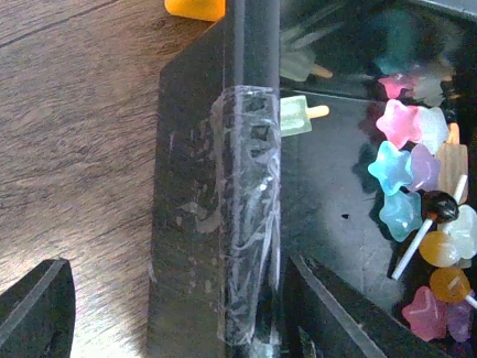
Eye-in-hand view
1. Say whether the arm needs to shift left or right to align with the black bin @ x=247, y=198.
right
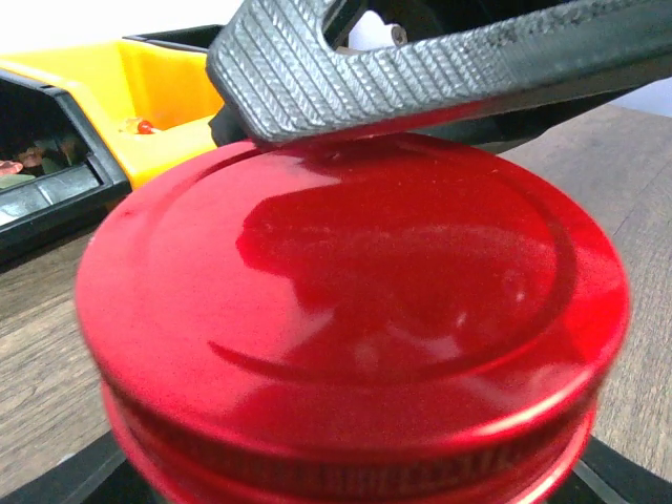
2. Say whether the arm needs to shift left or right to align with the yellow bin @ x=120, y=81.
left
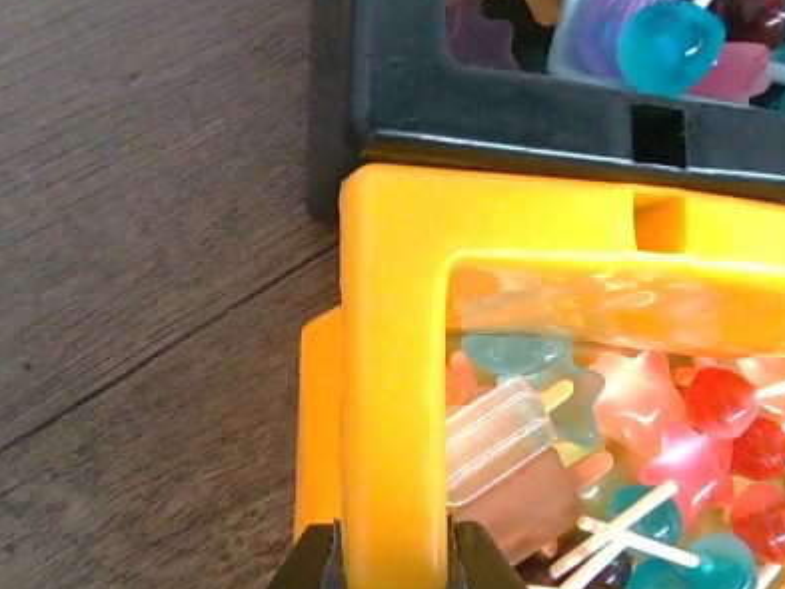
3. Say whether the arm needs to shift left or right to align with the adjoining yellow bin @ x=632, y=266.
right
